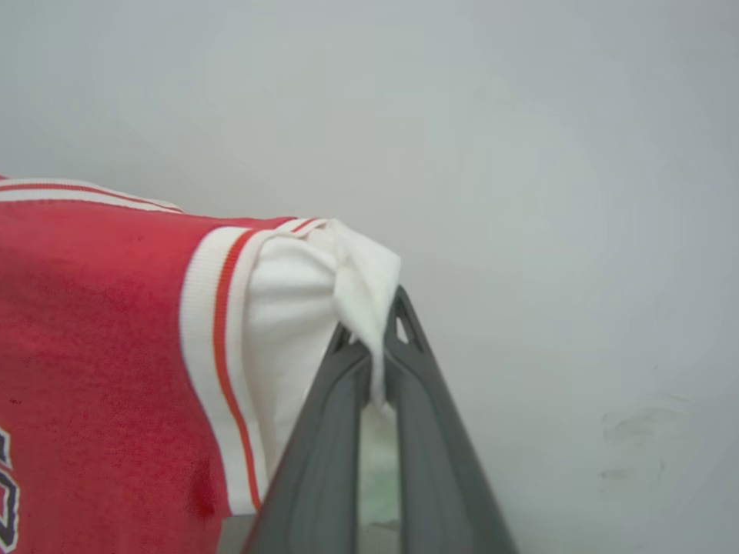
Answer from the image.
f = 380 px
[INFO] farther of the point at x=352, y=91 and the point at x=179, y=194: point at x=179, y=194
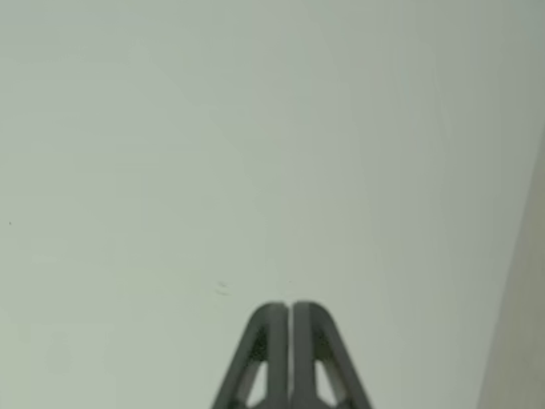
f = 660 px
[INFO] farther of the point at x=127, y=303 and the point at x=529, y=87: point at x=127, y=303
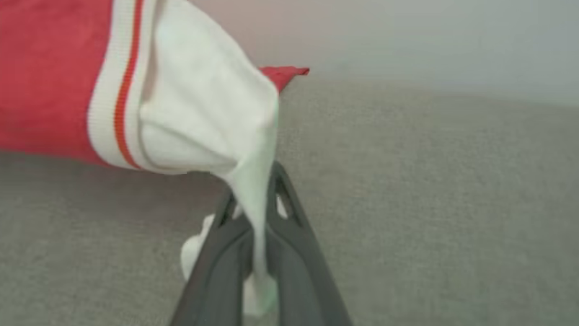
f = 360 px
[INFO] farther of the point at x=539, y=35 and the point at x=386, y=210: point at x=539, y=35
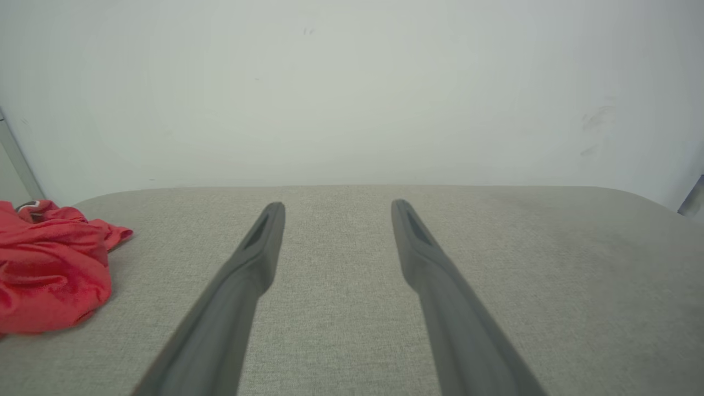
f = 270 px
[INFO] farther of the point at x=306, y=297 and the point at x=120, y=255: point at x=120, y=255
